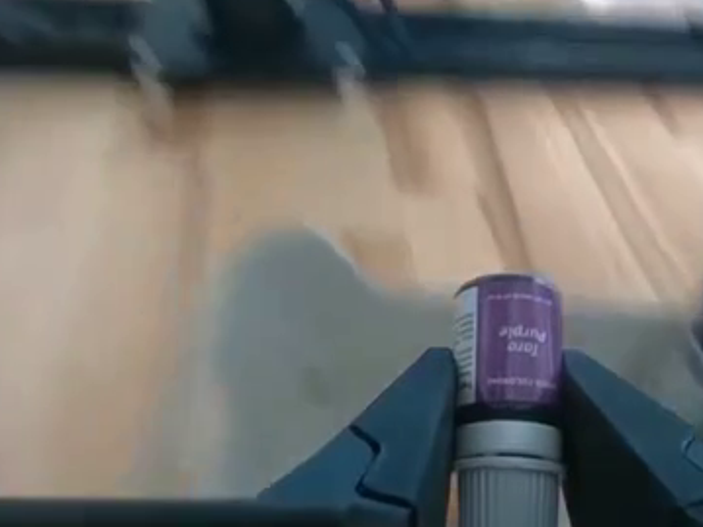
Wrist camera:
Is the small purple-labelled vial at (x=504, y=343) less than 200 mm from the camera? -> yes
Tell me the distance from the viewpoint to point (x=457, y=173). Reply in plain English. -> I'd say 339 mm.
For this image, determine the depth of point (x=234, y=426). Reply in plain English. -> The depth is 230 mm.
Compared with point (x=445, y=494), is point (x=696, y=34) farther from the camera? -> yes
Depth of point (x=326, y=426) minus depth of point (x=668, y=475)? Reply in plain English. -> Point (x=326, y=426) is 168 mm farther back.
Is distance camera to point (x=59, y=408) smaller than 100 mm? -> no
